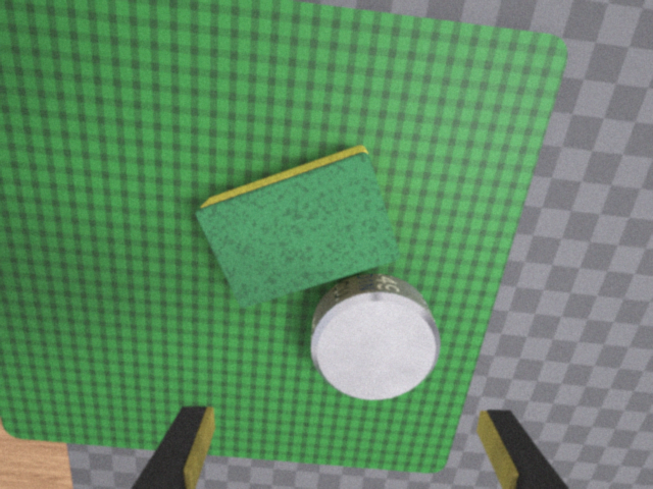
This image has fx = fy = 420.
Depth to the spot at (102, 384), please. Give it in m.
Roughly 0.328 m.

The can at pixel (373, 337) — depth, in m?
Maybe 0.270 m.

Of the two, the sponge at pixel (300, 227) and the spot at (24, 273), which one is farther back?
I think the spot at (24, 273).

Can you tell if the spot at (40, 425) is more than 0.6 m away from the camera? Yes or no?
No.

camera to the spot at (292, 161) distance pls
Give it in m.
0.263 m.

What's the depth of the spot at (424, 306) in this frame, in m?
Approximately 0.274 m.

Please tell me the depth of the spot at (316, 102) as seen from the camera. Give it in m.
That's 0.250 m.

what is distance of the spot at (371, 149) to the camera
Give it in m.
Close to 0.260 m.

